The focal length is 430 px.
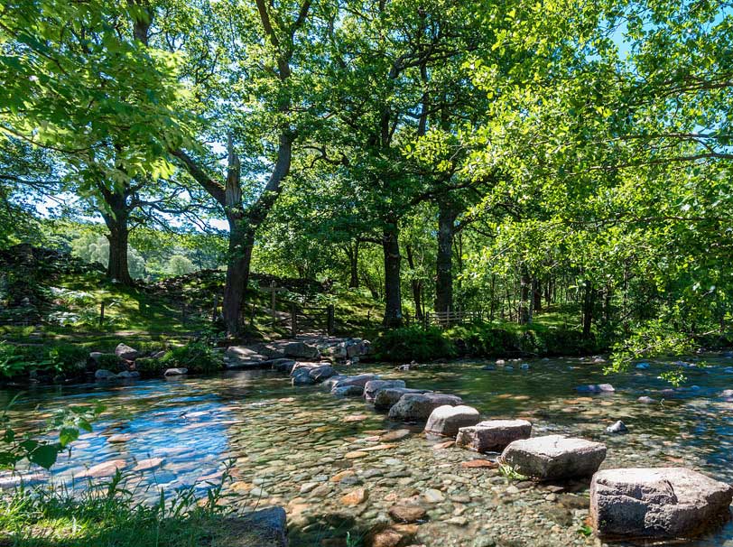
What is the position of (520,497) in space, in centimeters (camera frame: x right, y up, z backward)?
(147, -215, -412)

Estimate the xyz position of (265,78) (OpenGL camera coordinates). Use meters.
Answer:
(-4.05, 7.82, -17.30)

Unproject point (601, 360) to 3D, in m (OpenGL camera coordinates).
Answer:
(8.68, -3.21, -15.88)

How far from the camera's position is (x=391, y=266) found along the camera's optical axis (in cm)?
2073

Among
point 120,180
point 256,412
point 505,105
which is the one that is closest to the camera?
point 120,180

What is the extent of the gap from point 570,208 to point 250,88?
14710mm

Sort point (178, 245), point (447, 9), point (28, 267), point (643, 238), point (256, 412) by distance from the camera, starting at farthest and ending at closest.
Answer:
point (178, 245)
point (28, 267)
point (447, 9)
point (256, 412)
point (643, 238)

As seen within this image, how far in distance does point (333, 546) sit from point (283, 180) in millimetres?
16278

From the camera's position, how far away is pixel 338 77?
16125mm

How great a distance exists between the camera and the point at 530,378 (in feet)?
38.4

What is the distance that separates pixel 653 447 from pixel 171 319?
824 inches

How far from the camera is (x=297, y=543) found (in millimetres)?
3260

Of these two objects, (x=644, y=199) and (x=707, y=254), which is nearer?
(x=707, y=254)

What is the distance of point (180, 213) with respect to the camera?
78.1 ft

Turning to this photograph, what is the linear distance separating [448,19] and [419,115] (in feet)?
12.5

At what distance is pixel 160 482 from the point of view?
14.8ft

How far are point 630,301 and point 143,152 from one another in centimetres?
2491

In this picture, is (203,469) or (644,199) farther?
(644,199)

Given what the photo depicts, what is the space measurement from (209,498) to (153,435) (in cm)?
390

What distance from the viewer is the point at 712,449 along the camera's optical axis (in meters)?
5.42

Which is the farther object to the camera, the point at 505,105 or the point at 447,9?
the point at 447,9

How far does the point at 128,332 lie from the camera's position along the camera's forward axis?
59.3 ft

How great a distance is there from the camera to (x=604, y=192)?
21.4 ft
